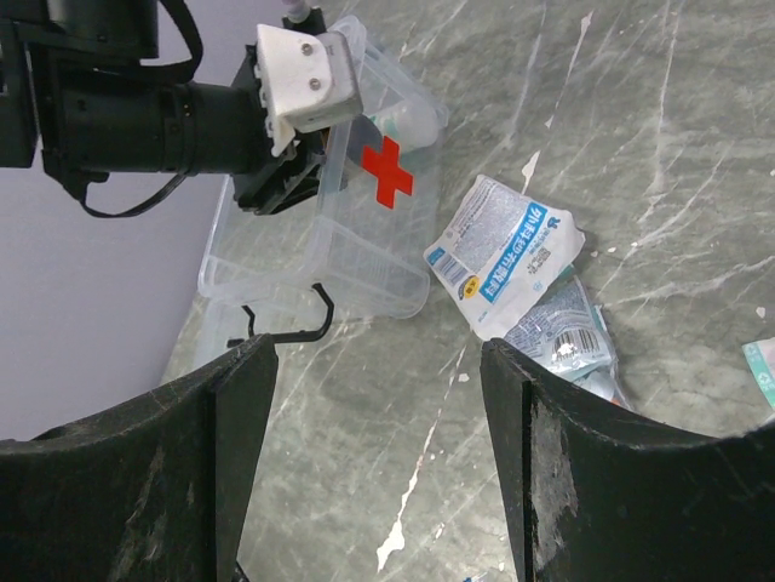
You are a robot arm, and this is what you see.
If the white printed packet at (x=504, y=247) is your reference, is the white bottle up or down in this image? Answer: up
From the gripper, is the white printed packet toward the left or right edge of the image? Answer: right
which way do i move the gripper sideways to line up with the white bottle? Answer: right
